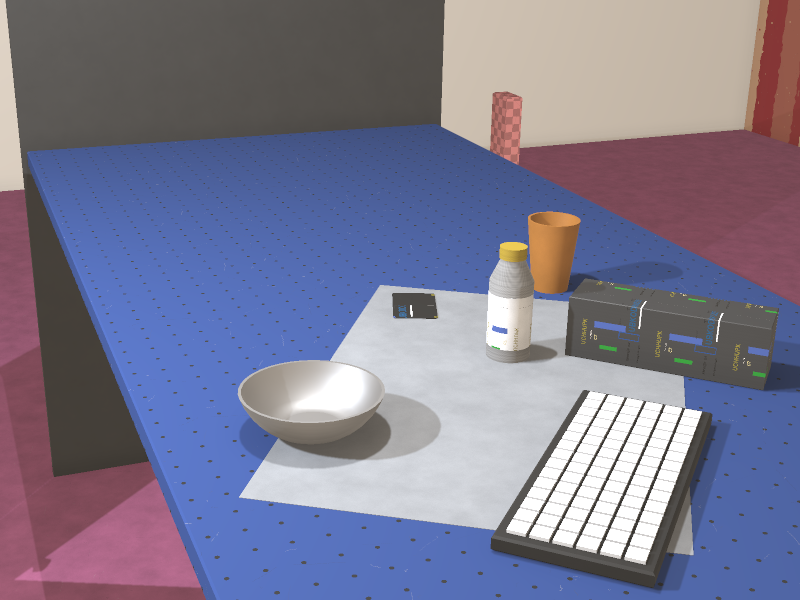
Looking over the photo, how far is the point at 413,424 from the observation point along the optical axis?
1.119 m

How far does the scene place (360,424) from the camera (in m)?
1.060

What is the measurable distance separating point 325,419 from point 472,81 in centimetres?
408.9

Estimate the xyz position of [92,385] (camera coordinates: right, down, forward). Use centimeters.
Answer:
(-62.8, 17.5, 233.9)

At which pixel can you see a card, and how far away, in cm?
[414, 306], 141.7 cm

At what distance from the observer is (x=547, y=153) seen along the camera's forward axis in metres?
5.160

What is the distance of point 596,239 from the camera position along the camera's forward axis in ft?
5.551

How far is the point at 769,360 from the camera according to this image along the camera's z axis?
1226mm

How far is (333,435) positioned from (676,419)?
33.1 centimetres

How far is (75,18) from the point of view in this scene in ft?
6.850

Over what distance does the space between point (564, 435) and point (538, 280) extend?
0.433 metres

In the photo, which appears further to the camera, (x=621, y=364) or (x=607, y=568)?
(x=621, y=364)

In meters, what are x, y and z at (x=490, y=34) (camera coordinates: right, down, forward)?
(0.395, -1.159, 5.000)

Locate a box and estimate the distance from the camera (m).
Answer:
(672,332), 1.226 m

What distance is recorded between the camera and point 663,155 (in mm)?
5166

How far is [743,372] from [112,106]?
1.390m

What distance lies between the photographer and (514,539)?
0.905m

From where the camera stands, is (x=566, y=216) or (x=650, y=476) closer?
(x=650, y=476)

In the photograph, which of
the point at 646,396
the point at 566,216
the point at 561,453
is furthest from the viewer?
the point at 566,216
